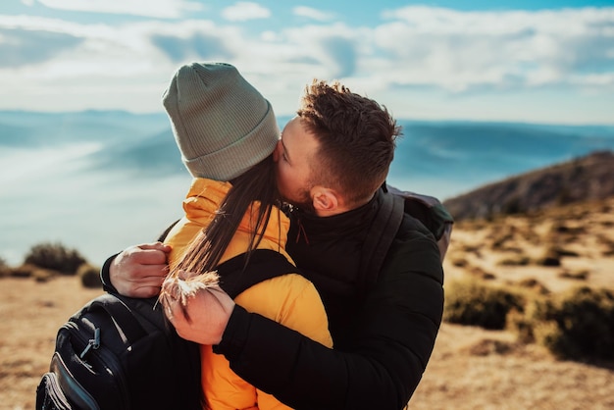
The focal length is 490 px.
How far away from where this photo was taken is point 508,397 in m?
7.26

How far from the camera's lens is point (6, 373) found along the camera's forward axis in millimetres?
7312

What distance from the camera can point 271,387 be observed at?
1.69 m

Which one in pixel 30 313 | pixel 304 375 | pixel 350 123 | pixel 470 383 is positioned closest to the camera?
pixel 304 375

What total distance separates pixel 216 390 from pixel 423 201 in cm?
144

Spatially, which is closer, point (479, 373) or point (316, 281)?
point (316, 281)

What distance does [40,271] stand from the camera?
15.9 metres

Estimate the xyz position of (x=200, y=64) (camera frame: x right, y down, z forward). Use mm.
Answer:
(-472, -624, 2172)

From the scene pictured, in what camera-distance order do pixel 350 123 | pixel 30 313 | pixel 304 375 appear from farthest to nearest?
pixel 30 313, pixel 350 123, pixel 304 375

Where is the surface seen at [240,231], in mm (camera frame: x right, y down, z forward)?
(-258, 105, 1904)

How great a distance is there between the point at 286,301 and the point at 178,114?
0.94 meters

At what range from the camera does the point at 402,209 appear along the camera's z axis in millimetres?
2289

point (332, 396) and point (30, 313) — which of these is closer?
point (332, 396)

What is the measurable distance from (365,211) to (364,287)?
0.34 m

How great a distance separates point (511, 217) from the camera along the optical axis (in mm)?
36906

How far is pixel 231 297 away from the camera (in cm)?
176

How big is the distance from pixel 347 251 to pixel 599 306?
857 centimetres

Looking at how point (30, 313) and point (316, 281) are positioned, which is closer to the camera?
point (316, 281)

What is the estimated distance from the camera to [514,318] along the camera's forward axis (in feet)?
32.9

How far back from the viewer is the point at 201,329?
1600 millimetres

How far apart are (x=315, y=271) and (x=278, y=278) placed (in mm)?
485

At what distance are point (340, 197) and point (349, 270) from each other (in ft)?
1.10

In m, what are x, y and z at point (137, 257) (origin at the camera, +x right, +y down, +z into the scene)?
(-0.69, 0.21, 2.00)
